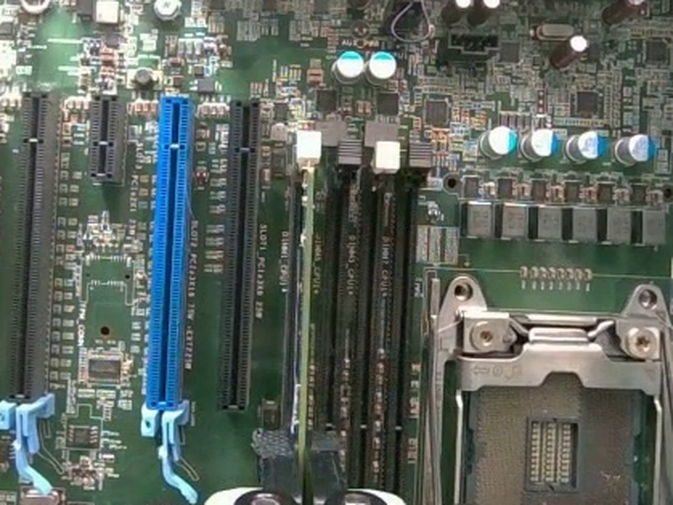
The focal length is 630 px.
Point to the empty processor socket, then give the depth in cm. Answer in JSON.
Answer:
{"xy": [548, 423], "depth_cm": 19.9}

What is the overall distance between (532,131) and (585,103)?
18 mm

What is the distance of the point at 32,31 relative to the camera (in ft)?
0.594

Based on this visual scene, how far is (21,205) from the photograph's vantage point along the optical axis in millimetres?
178

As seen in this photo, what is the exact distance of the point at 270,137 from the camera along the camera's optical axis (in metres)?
0.188

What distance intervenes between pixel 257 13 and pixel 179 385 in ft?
0.374

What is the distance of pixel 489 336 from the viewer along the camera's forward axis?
0.194m

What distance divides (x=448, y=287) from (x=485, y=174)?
3.6 cm

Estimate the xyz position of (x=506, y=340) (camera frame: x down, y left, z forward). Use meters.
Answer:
(0.026, -0.050, 0.196)

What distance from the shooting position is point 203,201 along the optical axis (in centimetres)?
18.8

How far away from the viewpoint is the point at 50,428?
0.186 meters

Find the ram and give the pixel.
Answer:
(307, 304)

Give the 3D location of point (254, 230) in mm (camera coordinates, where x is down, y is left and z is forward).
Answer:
(-6, 24, 186)

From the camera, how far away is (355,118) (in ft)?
0.631

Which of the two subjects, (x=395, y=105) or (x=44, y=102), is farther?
(x=395, y=105)

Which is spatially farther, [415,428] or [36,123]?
[415,428]

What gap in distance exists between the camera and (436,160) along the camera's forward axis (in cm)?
19.5

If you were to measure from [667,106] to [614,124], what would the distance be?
0.057 ft
